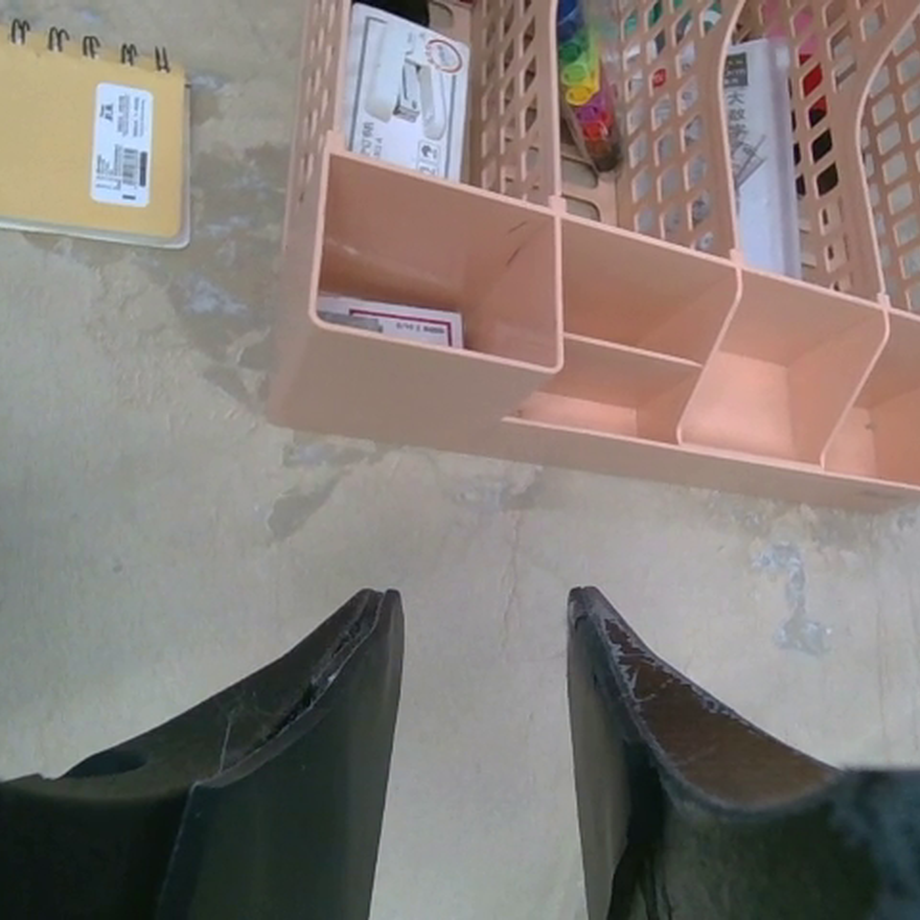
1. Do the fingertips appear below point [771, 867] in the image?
No.
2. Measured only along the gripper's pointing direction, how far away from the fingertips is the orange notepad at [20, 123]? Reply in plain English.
About 8 inches, forward only.
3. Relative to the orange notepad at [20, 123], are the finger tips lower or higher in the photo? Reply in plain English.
The finger tips are lower in the photo.
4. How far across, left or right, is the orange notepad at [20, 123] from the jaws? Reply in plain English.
7 inches left or so.
